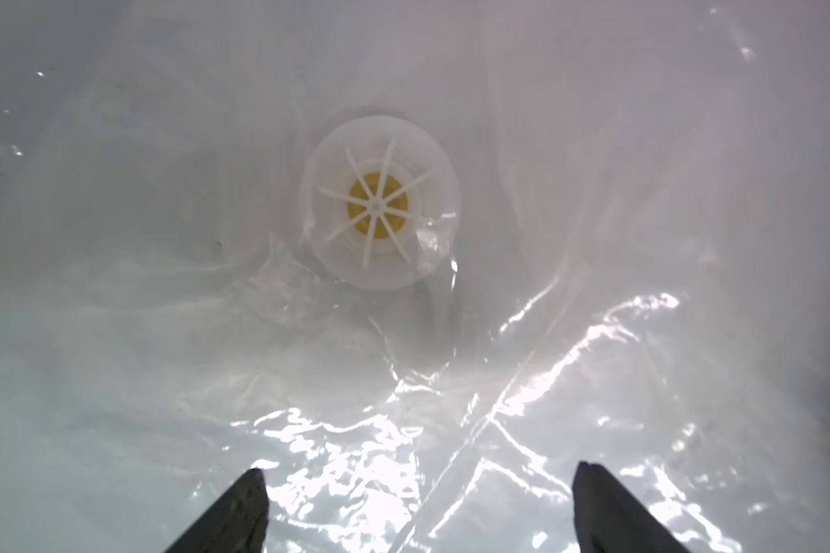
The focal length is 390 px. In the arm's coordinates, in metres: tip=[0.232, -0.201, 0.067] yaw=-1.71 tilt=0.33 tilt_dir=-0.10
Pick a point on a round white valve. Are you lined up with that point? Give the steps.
Round white valve: pixel (379, 201)
Spot straight below the gripper: (429, 387)
Gap right in the image ≈ -0.017 m
Gap up in the image ≈ 0.065 m
Image right, in the arm's axes = (cos(yaw), sin(yaw)) = (cos(-1.71), sin(-1.71)) = (-0.139, -0.990)
Image up, in the arm's axes = (-sin(yaw), cos(yaw)) = (0.990, -0.139)
Move = gap right × image right + gap up × image up = -0.017 × (-0.139, -0.990) + 0.065 × (0.990, -0.139) = (0.067, 0.008) m
Goal = tip + move = (0.232, -0.201) + (0.067, 0.008) = (0.299, -0.193) m
Distance to move = √(0.067² + 0.008²) = 0.067 m
Lined up (within 0.02 m)? 0.067 ≥ 0.02, so no
